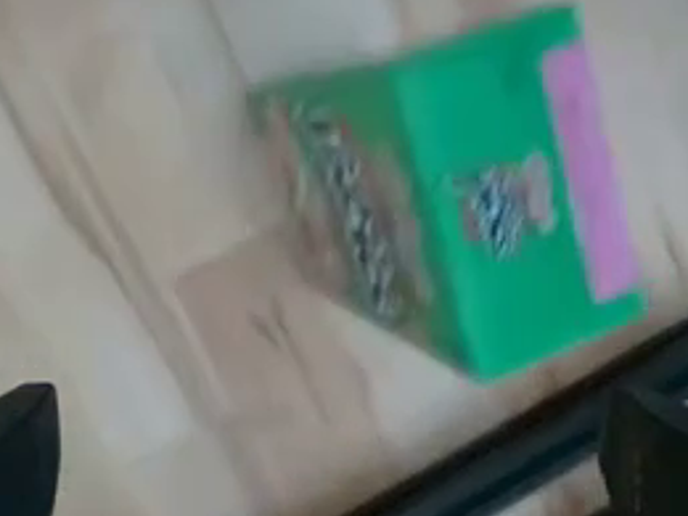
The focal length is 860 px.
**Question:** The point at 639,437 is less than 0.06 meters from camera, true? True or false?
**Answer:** false

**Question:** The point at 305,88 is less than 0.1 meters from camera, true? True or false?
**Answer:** false

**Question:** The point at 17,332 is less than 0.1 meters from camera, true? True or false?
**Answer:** false

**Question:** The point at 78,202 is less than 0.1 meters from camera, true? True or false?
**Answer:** false

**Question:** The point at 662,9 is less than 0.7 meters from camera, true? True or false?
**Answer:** true

